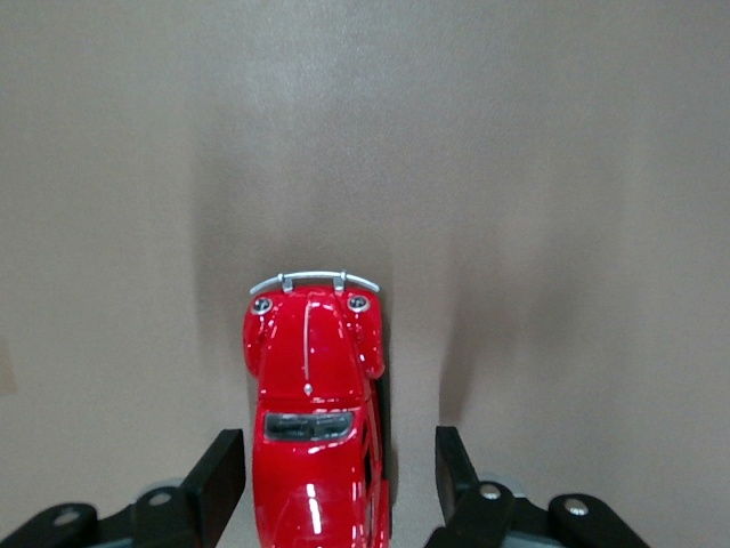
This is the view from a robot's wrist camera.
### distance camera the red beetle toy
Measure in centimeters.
13.1 cm

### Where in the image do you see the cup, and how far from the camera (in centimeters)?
not in frame

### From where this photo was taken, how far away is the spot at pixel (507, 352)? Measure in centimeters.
15.8 cm

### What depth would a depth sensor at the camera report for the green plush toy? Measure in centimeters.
no green plush toy in this image

